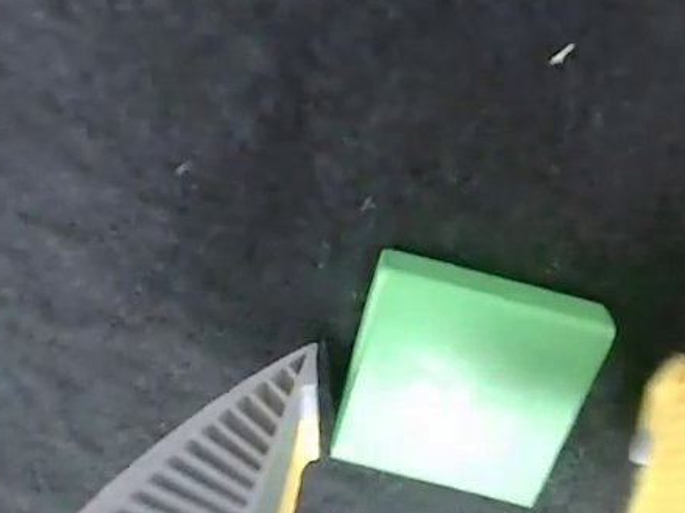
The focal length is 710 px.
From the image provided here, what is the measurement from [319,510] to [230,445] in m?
0.048

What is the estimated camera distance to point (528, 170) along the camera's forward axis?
110mm

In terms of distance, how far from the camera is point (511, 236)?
11.4 centimetres

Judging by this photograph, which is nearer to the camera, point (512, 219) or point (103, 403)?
point (512, 219)

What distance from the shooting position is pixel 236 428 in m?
0.105

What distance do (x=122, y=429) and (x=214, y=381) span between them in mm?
22

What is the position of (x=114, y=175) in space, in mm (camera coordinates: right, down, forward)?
(-37, -13, 116)

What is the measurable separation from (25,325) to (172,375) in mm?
27

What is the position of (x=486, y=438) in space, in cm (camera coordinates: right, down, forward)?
(2.4, 3.1, 11.9)

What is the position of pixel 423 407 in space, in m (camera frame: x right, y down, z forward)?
(0.014, 0.025, 0.118)

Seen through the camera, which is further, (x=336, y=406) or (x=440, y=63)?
(x=336, y=406)

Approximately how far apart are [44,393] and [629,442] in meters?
0.108

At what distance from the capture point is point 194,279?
0.123m

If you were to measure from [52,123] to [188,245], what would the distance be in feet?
0.092

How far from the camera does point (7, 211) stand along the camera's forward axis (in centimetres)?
12.1

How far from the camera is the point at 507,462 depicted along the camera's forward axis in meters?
0.120

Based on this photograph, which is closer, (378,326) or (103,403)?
(378,326)

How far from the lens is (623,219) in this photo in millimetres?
111

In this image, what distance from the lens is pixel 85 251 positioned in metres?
0.123

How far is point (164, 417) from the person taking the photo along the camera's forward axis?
13.5 cm

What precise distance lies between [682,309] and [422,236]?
0.146ft
